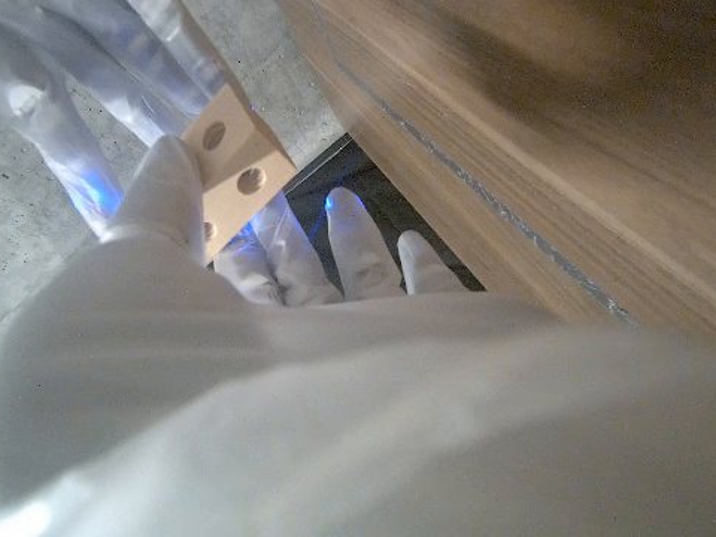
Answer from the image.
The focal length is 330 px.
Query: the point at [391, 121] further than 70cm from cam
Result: No
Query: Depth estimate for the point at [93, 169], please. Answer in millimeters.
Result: 129mm
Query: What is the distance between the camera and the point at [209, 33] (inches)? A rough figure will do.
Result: 21in
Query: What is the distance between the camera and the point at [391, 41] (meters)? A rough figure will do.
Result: 0.28m
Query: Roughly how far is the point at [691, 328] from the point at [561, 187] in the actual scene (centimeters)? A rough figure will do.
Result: 9cm
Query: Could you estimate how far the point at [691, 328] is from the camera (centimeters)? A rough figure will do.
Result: 19cm
